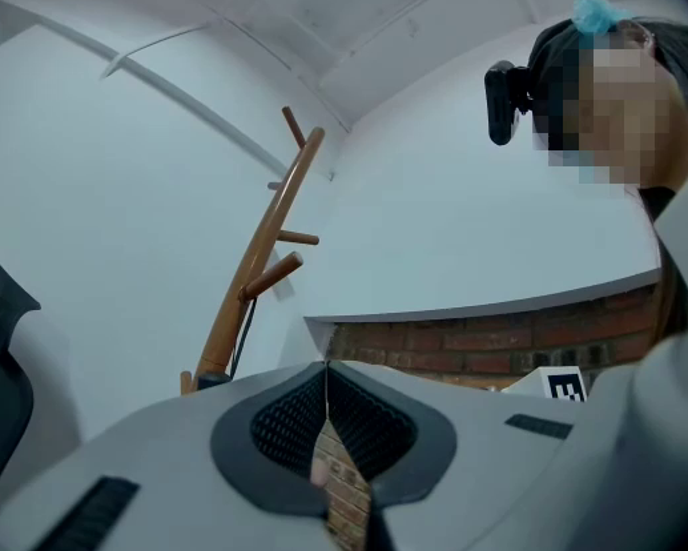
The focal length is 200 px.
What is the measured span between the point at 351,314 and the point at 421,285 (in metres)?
0.24

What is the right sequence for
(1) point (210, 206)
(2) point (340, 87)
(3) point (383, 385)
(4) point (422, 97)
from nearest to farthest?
(3) point (383, 385), (1) point (210, 206), (4) point (422, 97), (2) point (340, 87)

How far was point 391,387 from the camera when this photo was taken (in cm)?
8.0

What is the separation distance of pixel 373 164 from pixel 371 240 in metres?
0.55

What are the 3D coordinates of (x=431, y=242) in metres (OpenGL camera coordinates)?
(0.265, 0.096, -0.584)

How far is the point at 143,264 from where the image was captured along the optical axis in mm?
494

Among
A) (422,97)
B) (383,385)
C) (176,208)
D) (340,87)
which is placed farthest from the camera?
(340,87)

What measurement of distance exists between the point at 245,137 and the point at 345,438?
46.85 inches

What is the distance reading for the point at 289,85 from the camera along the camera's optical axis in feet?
3.55

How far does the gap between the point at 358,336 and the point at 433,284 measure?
36.6 centimetres

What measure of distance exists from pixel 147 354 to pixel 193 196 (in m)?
0.64

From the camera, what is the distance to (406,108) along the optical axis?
111.0 cm

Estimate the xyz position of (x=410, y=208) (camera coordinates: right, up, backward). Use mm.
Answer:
(247, 243, -705)

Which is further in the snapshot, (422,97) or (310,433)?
(422,97)

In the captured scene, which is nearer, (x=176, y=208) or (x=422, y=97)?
(x=176, y=208)

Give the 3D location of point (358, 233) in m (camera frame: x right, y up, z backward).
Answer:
(0.063, 0.177, -0.837)

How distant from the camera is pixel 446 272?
0.51 meters

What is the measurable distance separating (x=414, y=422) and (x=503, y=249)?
534 mm

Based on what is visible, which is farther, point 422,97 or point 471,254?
point 422,97

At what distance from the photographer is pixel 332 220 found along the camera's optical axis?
103.7 centimetres

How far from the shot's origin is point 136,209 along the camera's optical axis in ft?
1.58

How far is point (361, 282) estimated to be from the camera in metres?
0.70

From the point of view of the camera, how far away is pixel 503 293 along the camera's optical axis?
39.4cm
